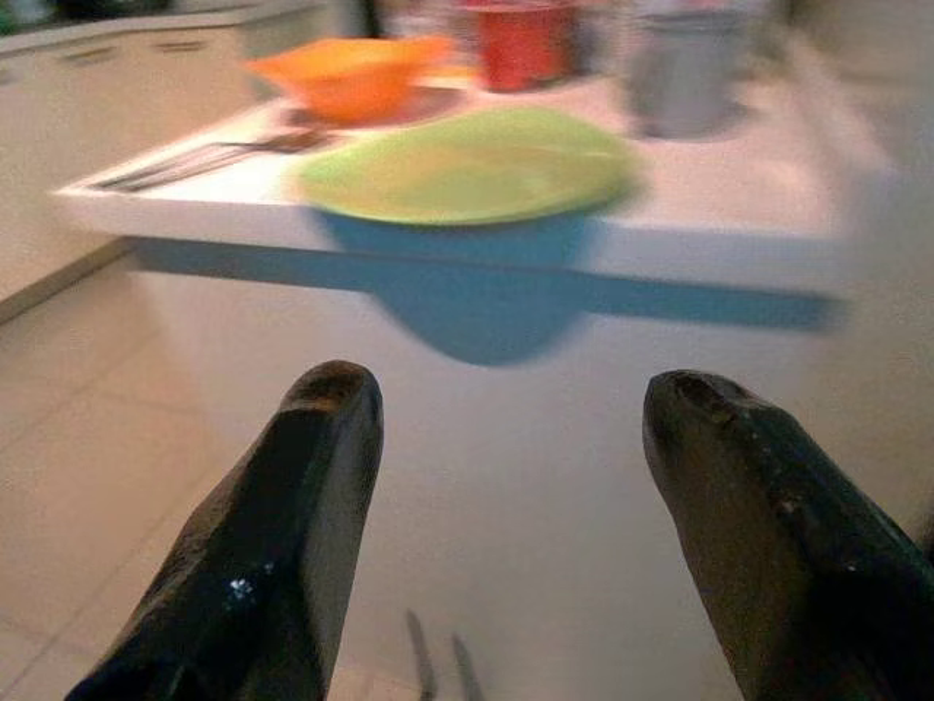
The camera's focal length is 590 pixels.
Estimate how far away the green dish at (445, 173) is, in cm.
36.8
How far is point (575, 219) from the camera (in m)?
0.325
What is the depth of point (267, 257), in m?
0.444
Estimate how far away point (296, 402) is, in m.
0.084
